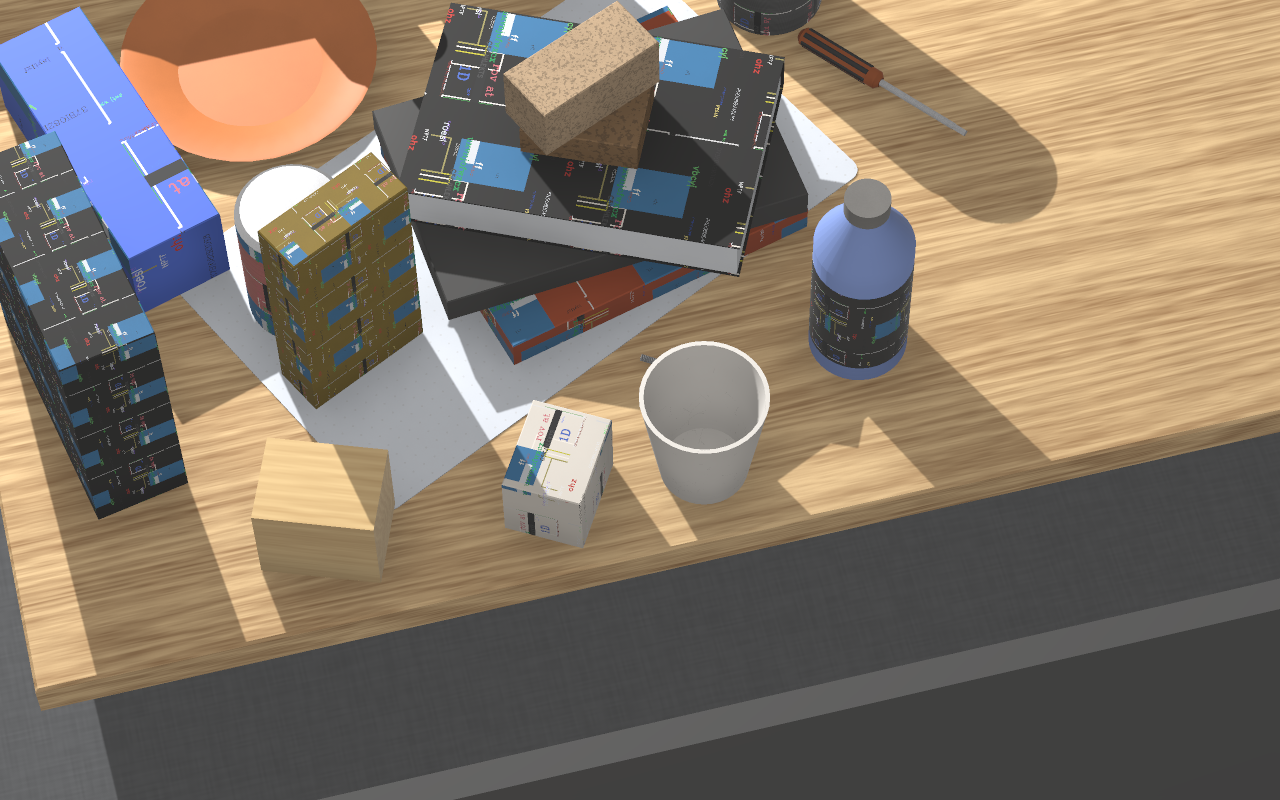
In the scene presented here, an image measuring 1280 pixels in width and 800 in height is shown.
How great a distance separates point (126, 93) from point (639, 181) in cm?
35.6

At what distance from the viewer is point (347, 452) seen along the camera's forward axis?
246.0 centimetres

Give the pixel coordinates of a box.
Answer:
(83,332)

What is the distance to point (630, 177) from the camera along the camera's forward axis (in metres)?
2.553

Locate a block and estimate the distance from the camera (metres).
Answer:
(323,510), 2.439 metres

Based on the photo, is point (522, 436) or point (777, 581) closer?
point (522, 436)

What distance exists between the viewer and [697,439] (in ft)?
8.334

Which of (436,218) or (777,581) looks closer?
(436,218)

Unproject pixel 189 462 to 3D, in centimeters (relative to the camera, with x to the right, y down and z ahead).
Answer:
(-29.6, 4.1, 254.0)

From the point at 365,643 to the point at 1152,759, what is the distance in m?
0.931

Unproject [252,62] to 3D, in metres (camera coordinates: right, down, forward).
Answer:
(-0.271, -0.236, 2.700)

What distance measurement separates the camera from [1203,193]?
2.641 meters

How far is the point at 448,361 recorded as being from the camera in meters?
2.577

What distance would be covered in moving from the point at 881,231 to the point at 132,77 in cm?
56.6

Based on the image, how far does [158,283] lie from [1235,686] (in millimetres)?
757

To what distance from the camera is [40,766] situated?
319.1cm

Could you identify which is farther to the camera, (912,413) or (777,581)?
(777,581)

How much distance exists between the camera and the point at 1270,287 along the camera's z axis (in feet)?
8.535

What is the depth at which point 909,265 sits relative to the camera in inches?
97.50
